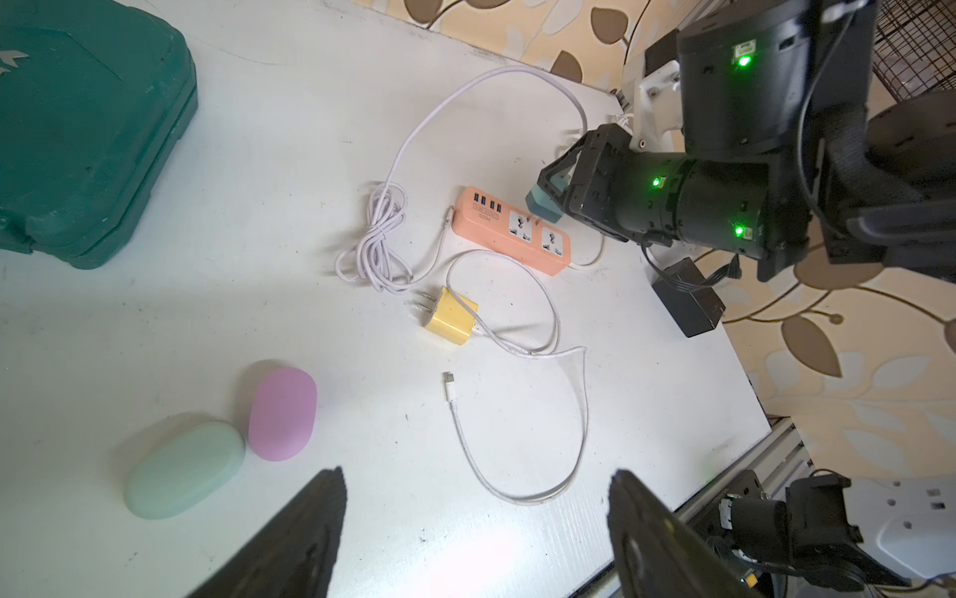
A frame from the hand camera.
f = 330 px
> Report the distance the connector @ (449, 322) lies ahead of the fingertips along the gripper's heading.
Still 21.3 cm.
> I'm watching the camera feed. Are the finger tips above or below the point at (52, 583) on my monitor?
The finger tips appear above the point at (52, 583) in the picture.
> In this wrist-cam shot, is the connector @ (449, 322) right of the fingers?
no
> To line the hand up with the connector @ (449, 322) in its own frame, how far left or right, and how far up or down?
The gripper should go 2.5 cm to the left and 7.6 cm down.
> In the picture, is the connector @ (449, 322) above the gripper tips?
Yes.
